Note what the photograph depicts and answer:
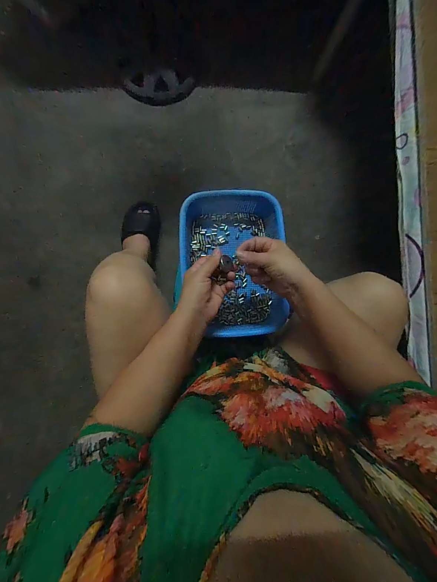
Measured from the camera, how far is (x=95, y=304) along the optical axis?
356 millimetres

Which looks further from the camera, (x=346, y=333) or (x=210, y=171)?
(x=210, y=171)

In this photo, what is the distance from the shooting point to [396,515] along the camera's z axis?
181 mm

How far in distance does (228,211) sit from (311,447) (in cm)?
46.4

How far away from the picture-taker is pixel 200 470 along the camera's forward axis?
217mm

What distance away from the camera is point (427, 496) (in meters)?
0.20

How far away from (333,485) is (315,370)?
0.835 feet

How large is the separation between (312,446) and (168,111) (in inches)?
41.75

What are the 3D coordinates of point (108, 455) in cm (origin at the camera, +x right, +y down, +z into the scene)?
(-11.6, 17.3, 26.2)

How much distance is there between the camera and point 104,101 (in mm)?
848

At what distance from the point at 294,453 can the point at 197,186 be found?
0.89 m

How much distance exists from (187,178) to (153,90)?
12.13 inches

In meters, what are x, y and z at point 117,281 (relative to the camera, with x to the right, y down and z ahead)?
(-0.148, -0.014, 0.364)

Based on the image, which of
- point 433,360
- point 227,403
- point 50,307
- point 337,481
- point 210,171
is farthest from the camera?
point 210,171

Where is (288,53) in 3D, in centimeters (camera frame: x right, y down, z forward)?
(21.8, -74.4, 77.8)

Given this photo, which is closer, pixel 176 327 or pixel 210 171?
pixel 176 327

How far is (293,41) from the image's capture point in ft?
2.48

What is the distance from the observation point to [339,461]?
0.742ft

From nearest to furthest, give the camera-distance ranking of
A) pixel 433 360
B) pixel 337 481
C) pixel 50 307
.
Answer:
pixel 337 481, pixel 433 360, pixel 50 307

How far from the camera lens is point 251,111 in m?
0.86

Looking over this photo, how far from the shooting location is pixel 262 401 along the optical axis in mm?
354

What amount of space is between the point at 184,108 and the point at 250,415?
100.8 centimetres

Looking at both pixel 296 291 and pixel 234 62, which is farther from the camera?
pixel 234 62
